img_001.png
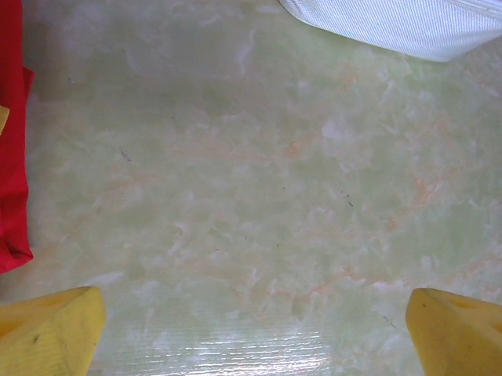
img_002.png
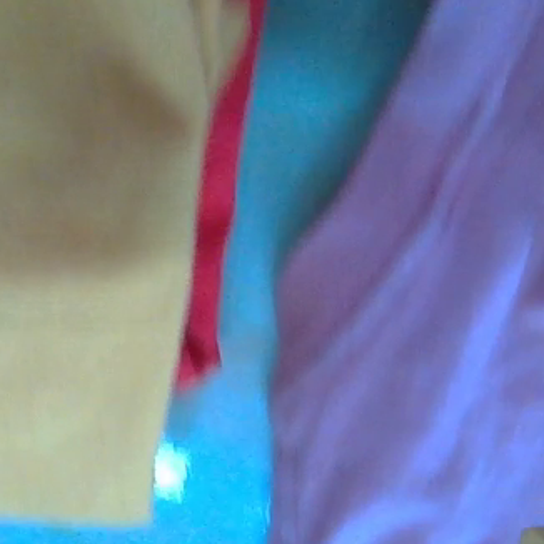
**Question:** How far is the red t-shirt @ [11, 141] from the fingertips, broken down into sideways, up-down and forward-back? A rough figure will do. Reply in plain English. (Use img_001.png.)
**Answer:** 137 millimeters left, 12 millimeters up and 90 millimeters forward from the fingertips.

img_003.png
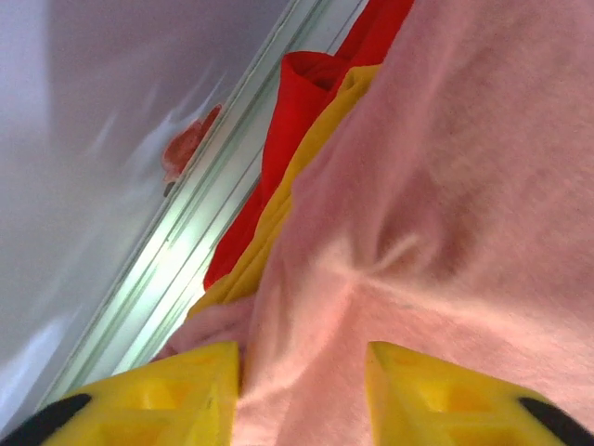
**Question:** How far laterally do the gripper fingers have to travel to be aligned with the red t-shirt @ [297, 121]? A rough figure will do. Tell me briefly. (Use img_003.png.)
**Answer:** Around 3 millimeters left.

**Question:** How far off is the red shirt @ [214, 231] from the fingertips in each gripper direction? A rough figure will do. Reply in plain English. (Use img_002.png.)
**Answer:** 6 millimeters left, 12 millimeters up and 81 millimeters forward in the gripper frame.

